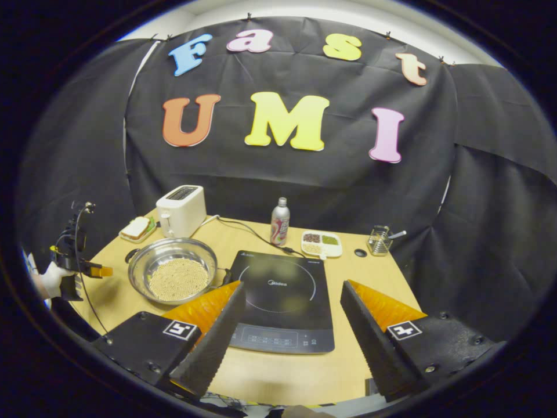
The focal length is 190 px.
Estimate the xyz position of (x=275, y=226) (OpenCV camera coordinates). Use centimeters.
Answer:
(-1.0, 7.0, 67.3)

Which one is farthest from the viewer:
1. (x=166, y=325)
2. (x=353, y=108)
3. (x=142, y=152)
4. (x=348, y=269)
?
(x=142, y=152)

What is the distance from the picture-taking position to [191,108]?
0.744 metres

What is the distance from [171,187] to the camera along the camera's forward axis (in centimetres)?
92.8

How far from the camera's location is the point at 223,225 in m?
0.833

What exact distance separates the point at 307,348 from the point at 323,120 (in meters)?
0.920

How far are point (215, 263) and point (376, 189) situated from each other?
77.5 cm

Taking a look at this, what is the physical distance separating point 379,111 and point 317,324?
0.951 metres

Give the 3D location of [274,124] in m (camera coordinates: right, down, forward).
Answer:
(-0.026, -0.441, 0.789)

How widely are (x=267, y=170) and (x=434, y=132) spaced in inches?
35.58

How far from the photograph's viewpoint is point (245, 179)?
90.2cm

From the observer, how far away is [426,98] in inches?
22.15

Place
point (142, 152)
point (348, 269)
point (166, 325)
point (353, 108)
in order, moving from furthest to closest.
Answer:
point (142, 152)
point (353, 108)
point (348, 269)
point (166, 325)

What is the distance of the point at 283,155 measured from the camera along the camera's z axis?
0.833 meters

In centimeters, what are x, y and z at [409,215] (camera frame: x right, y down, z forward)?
(69.4, 3.3, 82.2)

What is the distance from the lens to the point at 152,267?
459 millimetres

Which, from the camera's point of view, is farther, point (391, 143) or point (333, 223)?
point (333, 223)

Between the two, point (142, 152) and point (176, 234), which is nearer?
point (176, 234)

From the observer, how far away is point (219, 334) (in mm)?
76

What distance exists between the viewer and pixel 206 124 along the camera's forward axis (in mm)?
781

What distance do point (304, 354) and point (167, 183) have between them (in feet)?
3.488

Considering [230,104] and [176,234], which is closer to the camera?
[176,234]

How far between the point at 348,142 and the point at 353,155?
0.231 feet
